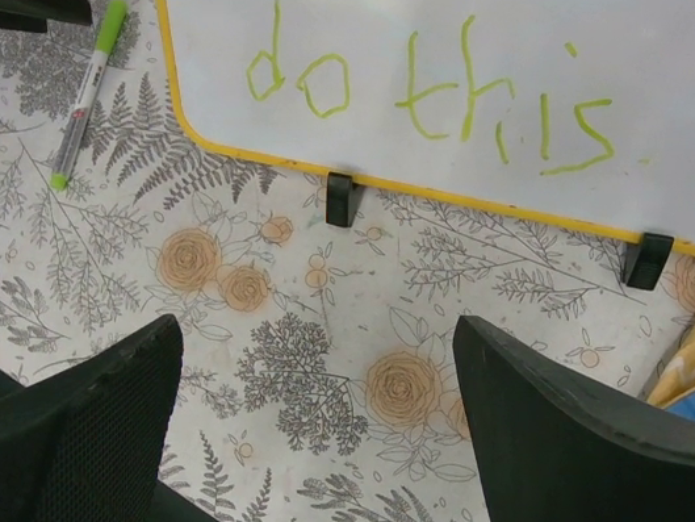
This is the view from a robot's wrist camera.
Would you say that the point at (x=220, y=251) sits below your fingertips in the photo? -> No.
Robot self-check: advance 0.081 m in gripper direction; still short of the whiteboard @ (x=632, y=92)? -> Yes.
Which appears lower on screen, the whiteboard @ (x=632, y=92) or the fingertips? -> The fingertips are lower in the shot.
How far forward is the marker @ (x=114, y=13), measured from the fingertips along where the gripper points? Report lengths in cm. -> Roughly 30.2 cm ahead of the tips.
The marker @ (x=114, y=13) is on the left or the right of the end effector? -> Left!
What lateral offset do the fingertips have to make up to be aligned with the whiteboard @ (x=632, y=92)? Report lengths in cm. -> I'd say 13.0 cm to the right.
